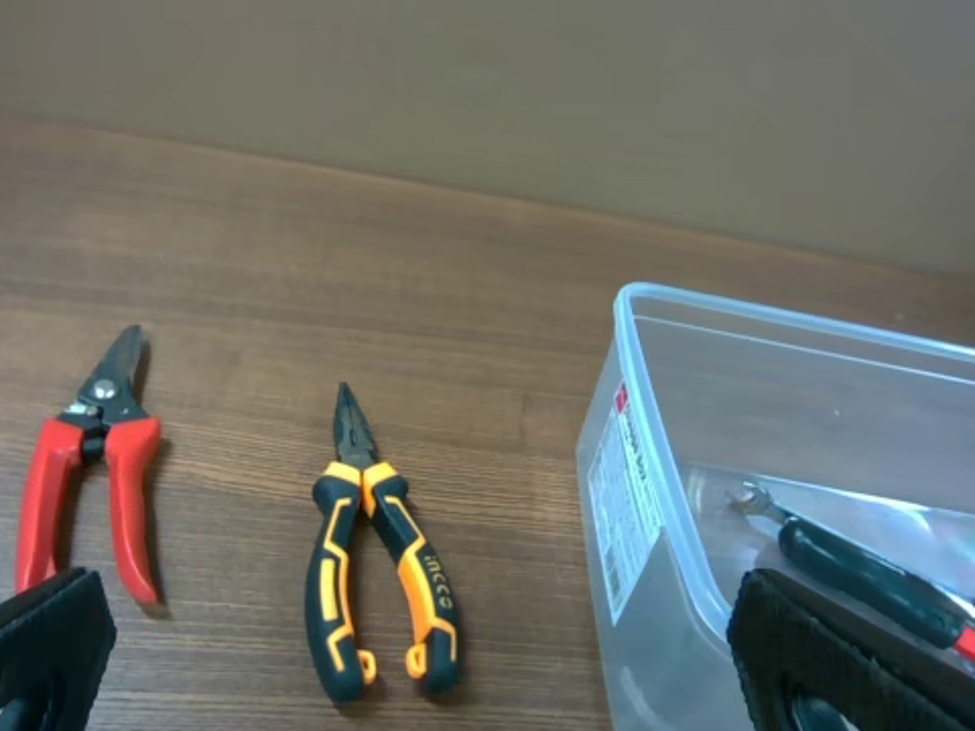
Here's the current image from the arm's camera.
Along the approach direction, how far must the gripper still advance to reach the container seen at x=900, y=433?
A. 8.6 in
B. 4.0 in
A.
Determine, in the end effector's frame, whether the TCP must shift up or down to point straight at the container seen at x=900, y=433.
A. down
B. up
A.
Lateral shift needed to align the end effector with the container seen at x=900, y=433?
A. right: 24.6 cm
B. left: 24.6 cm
A.
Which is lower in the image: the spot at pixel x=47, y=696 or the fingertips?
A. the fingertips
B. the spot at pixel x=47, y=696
B.
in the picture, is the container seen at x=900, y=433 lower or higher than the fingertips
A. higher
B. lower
A.
